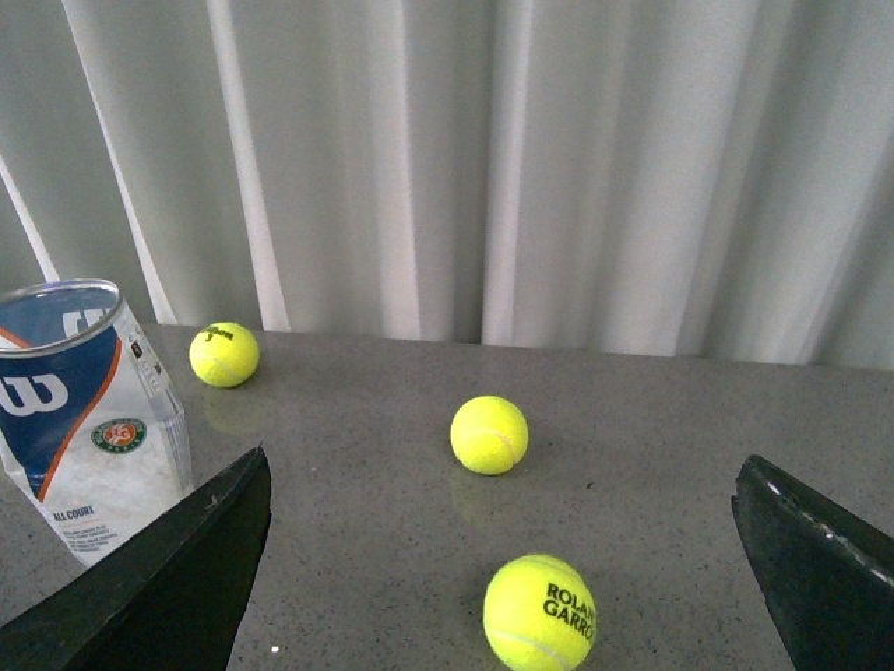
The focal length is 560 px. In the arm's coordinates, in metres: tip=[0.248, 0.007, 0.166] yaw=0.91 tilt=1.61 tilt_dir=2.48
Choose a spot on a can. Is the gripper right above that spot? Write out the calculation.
Can: at (94, 443)
Spot straight below the gripper: below the picture
Offset right in the picture ≈ -0.205 m
Offset up in the picture ≈ 0.161 m
Picture right, in the arm's axes = (cos(yaw), sin(yaw)) = (cos(0.91), sin(0.91)) = (0.614, 0.790)
Picture up, in the arm's axes = (-sin(yaw), cos(yaw)) = (-0.790, 0.614)
Move = offset right × picture right + offset up × picture up = -0.205 × (0.614, 0.790) + 0.161 × (-0.790, 0.614) = (-0.253, -0.063) m
New position = tip + move = (0.248, 0.007) + (-0.253, -0.063) = (-0.005, -0.056) m
Length of the move = √((-0.253)² + (-0.063)²) = 0.261 m
Lined up (within 0.02 m)? 0.261 ≥ 0.02, so no
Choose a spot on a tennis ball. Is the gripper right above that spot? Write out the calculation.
Tennis ball: at (538, 600)
Spot straight below the gripper: below the picture
Offset right in the picture ≈ 0.037 m
Offset up in the picture ≈ 0.127 m
Picture right, in the arm's axes = (cos(yaw), sin(yaw)) = (cos(0.91), sin(0.91)) = (0.614, 0.790)
Picture up, in the arm's axes = (-sin(yaw), cos(yaw)) = (-0.790, 0.614)
Move = offset right × picture right + offset up × picture up = 0.037 × (0.614, 0.790) + 0.127 × (-0.790, 0.614) = (-0.078, 0.107) m
New position = tip + move = (0.248, 0.007) + (-0.078, 0.107) = (0.170, 0.114) m
Length of the move = √((-0.078)² + 0.107²) = 0.132 m
Lined up (within 0.02 m)? 0.132 ≥ 0.02, so no
